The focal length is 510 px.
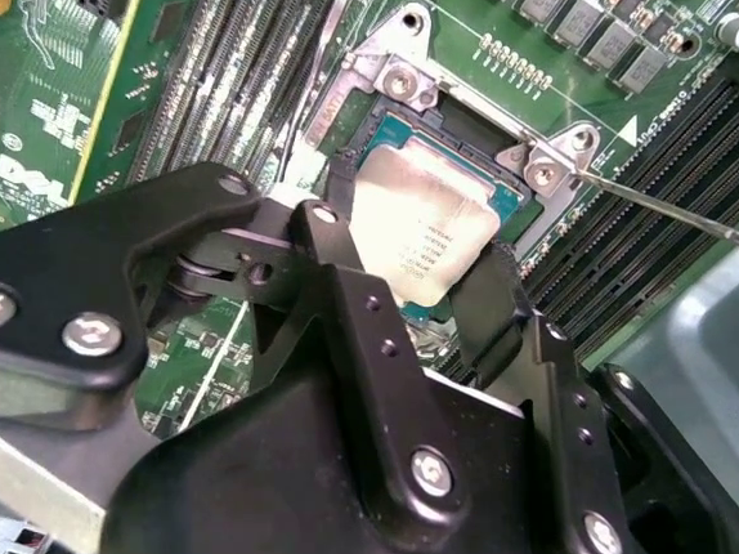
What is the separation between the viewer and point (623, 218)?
5.91 inches

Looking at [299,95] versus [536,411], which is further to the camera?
[299,95]

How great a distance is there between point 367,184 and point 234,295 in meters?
0.05

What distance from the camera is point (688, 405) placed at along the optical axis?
0.15m

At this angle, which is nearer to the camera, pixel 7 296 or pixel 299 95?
pixel 7 296

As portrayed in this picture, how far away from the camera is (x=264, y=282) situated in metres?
0.10

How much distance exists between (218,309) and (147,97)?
0.253ft

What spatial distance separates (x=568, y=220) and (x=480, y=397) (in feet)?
0.27

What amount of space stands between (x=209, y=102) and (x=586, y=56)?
0.10 meters

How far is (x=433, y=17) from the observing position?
0.405 ft

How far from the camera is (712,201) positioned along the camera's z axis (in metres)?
0.14

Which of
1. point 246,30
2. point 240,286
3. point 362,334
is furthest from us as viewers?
point 246,30

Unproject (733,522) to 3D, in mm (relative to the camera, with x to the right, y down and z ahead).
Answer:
(61, 41, 86)

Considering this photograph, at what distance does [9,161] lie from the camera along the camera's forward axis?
0.498ft

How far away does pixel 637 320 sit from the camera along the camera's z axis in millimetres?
168

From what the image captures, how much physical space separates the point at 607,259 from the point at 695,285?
0.111 ft

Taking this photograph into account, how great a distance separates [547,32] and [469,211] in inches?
1.91

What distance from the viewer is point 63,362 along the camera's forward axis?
0.185ft

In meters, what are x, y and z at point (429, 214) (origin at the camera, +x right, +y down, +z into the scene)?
(0.017, -0.017, 0.142)

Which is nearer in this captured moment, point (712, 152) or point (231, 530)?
point (231, 530)

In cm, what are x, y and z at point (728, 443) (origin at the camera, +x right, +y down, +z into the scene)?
(9.4, 4.4, 13.3)

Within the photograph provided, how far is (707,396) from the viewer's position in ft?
0.47

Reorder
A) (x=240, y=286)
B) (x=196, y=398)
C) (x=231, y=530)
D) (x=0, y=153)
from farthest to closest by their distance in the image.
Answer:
(x=196, y=398) → (x=0, y=153) → (x=240, y=286) → (x=231, y=530)
